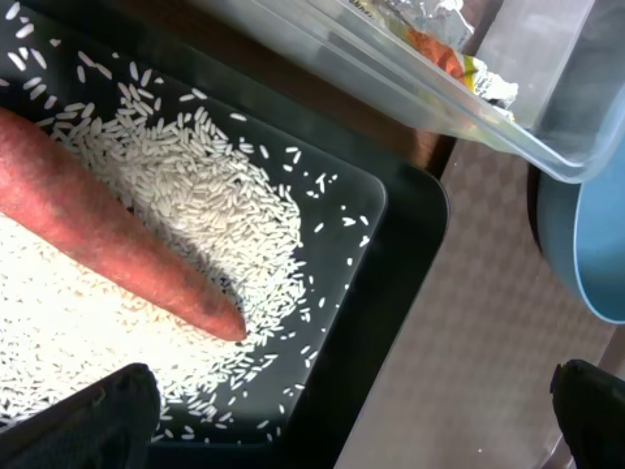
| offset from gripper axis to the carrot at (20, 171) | 4.0 inches to the left and 1.3 inches up |
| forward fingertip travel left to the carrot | 2.1 inches |
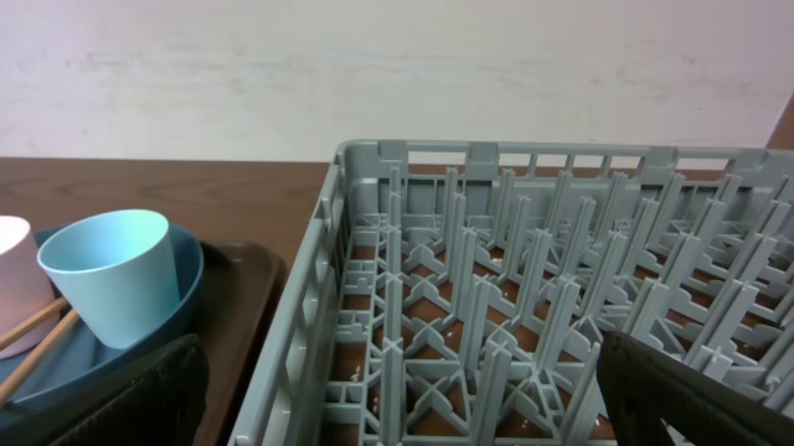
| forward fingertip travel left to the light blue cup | 5.7 inches |
